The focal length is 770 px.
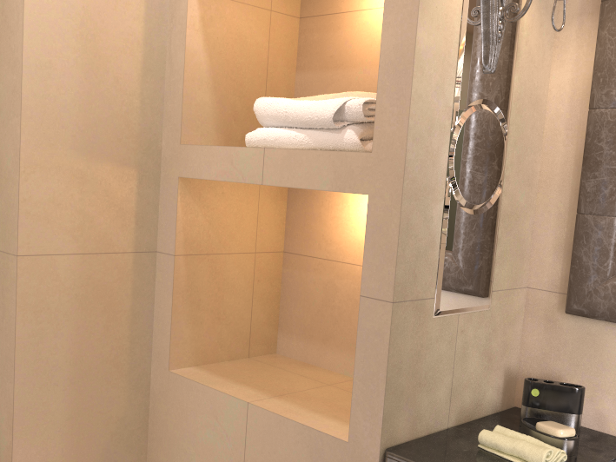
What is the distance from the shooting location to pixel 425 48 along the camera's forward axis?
55.6 inches

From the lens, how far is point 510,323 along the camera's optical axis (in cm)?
175

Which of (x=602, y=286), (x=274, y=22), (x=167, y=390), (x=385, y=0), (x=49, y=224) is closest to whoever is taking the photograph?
(x=385, y=0)

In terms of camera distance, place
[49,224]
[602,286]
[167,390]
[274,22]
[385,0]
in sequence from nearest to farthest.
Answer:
[385,0] → [602,286] → [49,224] → [167,390] → [274,22]

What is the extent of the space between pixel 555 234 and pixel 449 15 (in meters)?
0.57

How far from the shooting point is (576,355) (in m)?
1.70

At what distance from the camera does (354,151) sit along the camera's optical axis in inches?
61.4

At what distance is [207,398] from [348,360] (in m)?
0.40

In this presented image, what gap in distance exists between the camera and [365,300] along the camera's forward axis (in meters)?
1.47

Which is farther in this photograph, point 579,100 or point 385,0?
point 579,100

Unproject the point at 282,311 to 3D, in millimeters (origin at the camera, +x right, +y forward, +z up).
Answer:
(-72, 2173, -228)

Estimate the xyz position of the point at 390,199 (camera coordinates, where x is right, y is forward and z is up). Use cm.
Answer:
(15, 143, 6)

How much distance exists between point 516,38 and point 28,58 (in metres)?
1.03

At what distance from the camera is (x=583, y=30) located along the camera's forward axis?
1693mm

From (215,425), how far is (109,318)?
0.37 meters

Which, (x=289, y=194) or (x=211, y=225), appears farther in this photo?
(x=289, y=194)

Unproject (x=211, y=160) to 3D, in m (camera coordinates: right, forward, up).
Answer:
(-0.22, 1.79, 0.16)

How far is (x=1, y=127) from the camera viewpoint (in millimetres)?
1732

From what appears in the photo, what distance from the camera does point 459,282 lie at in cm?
157

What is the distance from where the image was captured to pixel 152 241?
6.36ft

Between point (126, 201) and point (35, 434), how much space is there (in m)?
0.59

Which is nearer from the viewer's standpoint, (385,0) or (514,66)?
(385,0)

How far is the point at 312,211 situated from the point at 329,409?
59 centimetres
